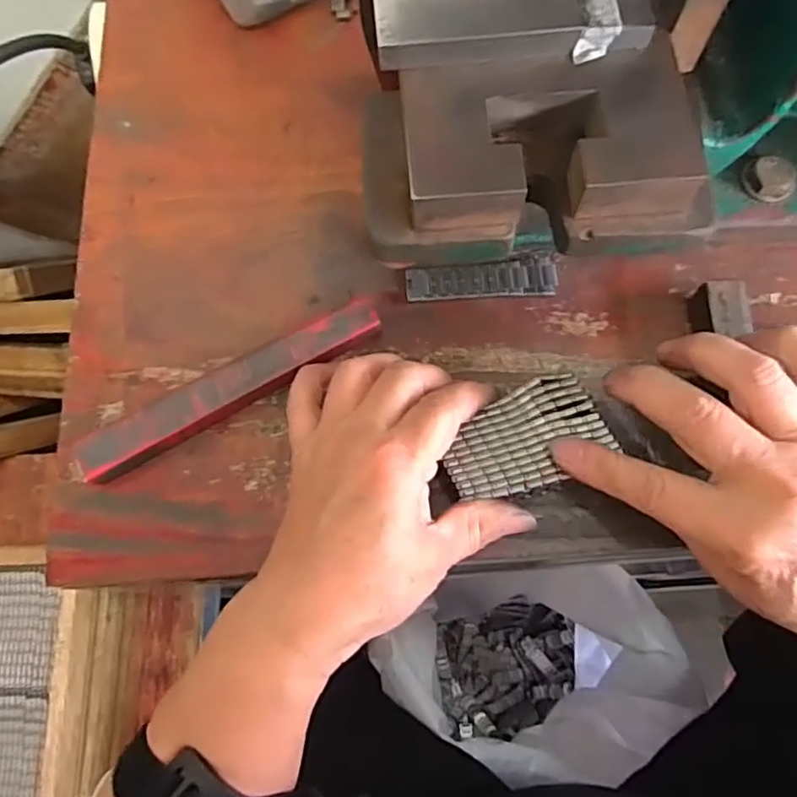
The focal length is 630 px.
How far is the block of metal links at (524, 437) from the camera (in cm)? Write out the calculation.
Endpoints: (451, 481), (595, 404)
True span ≈ 7.1 cm
Span in pixels = √((595 − 451)² + (481 − 404)²) = 163 px
Depth = focal length × true span ÷ span in pixels = 630 × 7.1 ÷ 163 = 27.4 cm
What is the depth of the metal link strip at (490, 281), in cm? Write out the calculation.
Endpoints: (405, 289), (557, 273)
True span ≈ 7.8 cm
Span in pixels = √((557 − 405)² + (289 − 273)²) = 153 px
Depth = focal length × true span ÷ span in pixels = 630 × 7.8 ÷ 153 = 32.1 cm
